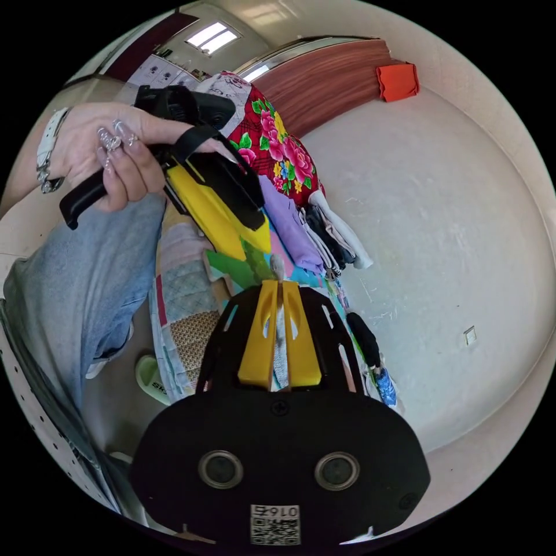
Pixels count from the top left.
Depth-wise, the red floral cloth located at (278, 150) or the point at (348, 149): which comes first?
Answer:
The red floral cloth located at (278, 150).
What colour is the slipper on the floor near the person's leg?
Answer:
Light green
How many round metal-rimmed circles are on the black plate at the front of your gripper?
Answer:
Two
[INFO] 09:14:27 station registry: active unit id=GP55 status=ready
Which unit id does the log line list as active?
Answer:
GP55
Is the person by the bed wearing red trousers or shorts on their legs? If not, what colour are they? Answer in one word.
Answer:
Blue
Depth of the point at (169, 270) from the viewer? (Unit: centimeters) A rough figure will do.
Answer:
I'd say 24 centimetres.
